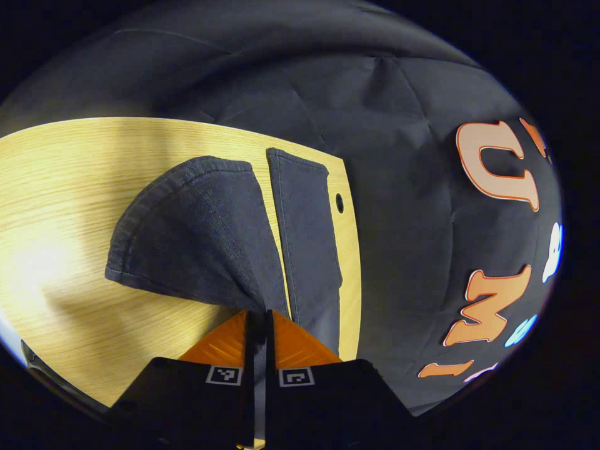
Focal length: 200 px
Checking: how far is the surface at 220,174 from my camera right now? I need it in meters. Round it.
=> ~0.19 m.
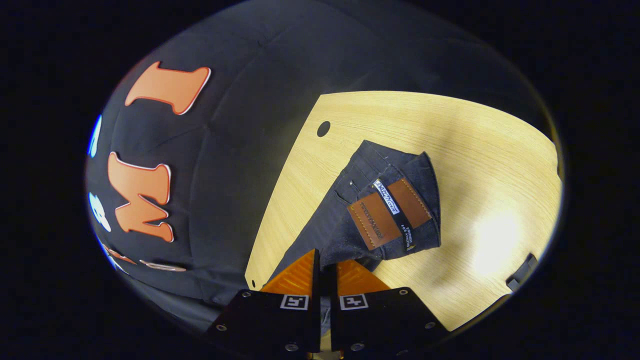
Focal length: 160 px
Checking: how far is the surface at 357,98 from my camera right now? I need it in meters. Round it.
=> ~0.32 m.
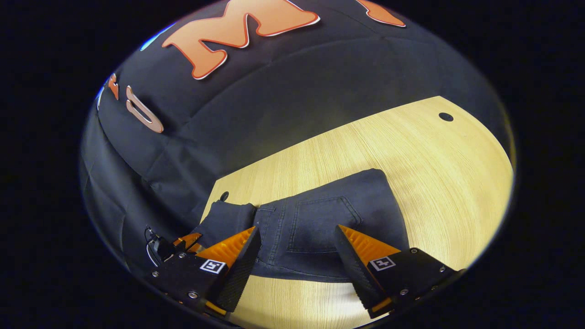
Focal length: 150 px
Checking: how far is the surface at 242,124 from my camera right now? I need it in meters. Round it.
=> ~0.42 m.
